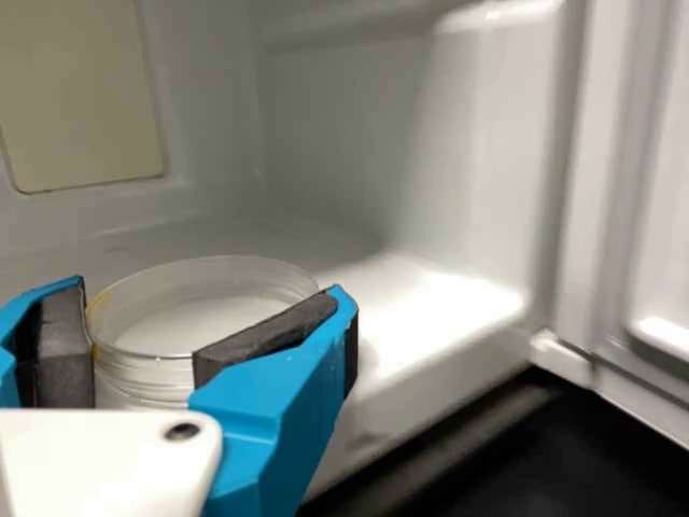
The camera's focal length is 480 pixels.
[request] what depth is the beige panel at [74, 91] at
No need to be exact. Use a full sentence.
[reply] Seen from the camera, the beige panel at [74, 91] lies at a depth of 13 in.
[request] Can you tell how far the surface at [173, 89] is from the camera? No need to be exact. Use a full sentence.
[reply] The z-distance from the camera to the surface at [173, 89] is 15 in.
[request] ok so the surface at [593, 242] and the surface at [152, 260], which one is further away from the camera in this shot
Use a full sentence.
[reply] Of the pair the surface at [593, 242] and the surface at [152, 260], the one farther out is the surface at [152, 260].
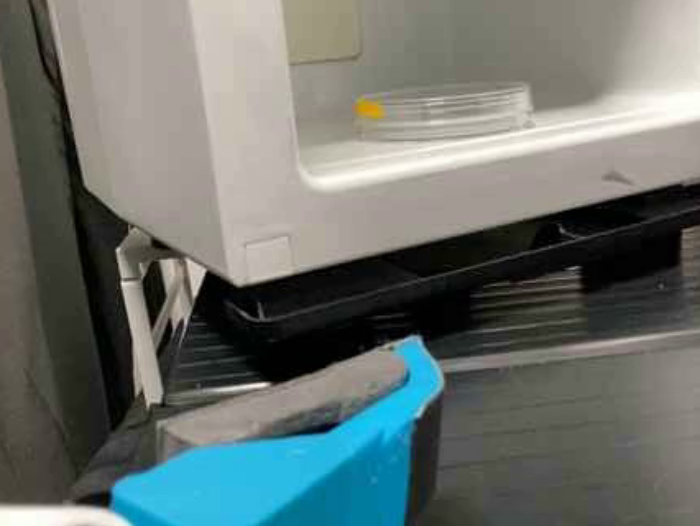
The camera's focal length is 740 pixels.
[request] what depth is the open white plastic incubator at [178, 81] at
No need to be exact. Use a full sentence.
[reply] Seen from the camera, the open white plastic incubator at [178, 81] lies at a depth of 10 in.
[request] Can you tell how far the surface at [564, 492] is from the camera? No need to be exact. Use a full sentence.
[reply] The z-distance from the camera to the surface at [564, 492] is 8 in.
[request] ok so the surface at [515, 58] and the surface at [244, 183], which one is further away from the camera in this shot
Use a full sentence.
[reply] Of the pair the surface at [515, 58] and the surface at [244, 183], the one farther out is the surface at [515, 58].
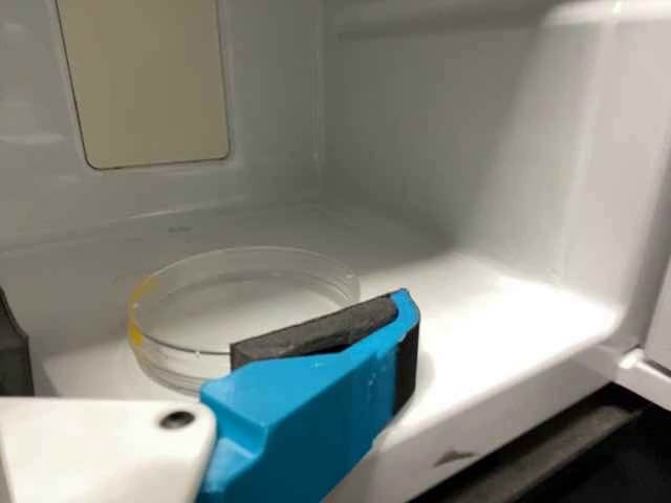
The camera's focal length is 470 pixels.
[request] what depth is the surface at [271, 58] at
No need to be exact. Use a full sentence.
[reply] Seen from the camera, the surface at [271, 58] lies at a depth of 15 in.
[request] Can you tell how far the incubator at [493, 315] is from the camera? No need to be exact. Use a full sentence.
[reply] The z-distance from the camera to the incubator at [493, 315] is 8 in.
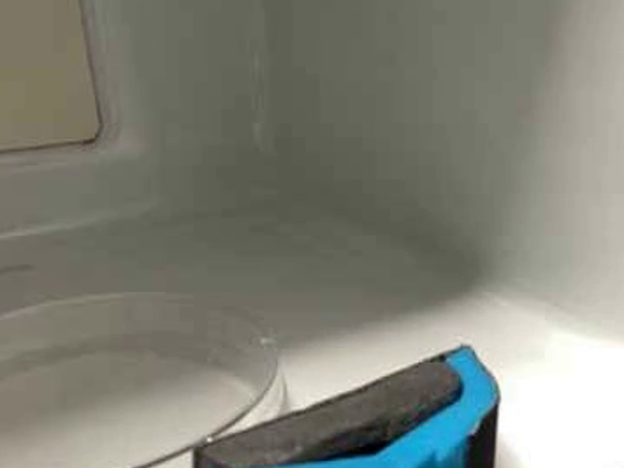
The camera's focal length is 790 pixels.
[request] what depth is the surface at [391, 69] at
No need to be exact. Use a full sentence.
[reply] Seen from the camera, the surface at [391, 69] lies at a depth of 12 in.
[request] Can you tell how far the surface at [108, 134] is from the camera? No need to be exact. Use a full sentence.
[reply] The z-distance from the camera to the surface at [108, 134] is 15 in.
